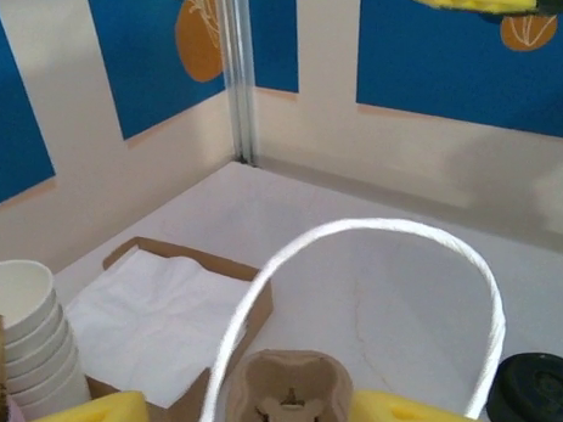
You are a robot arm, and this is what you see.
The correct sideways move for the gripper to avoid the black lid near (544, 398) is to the left.
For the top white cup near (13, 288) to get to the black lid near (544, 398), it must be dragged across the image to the right.
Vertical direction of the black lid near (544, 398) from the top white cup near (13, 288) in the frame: down
